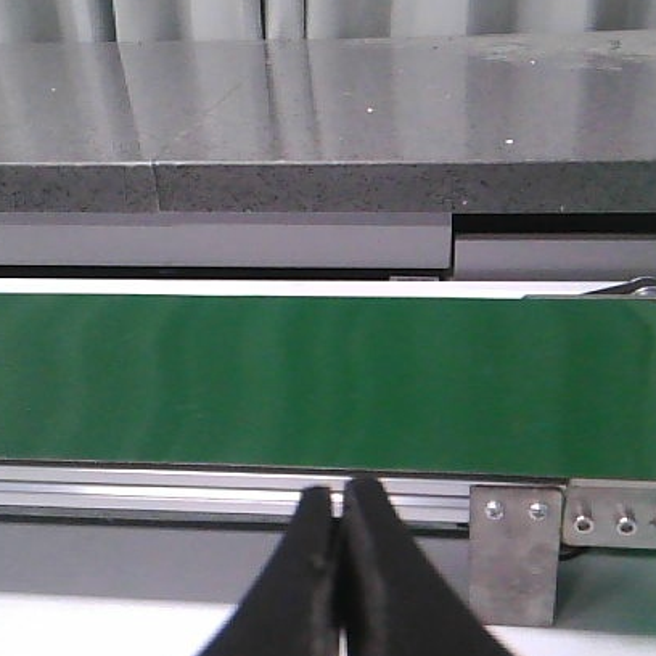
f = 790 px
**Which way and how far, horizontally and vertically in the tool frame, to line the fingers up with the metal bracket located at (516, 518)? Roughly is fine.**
The gripper should go 6 cm to the right and 10 cm down.

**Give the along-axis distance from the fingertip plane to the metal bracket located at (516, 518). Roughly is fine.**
Approx. 15 cm.

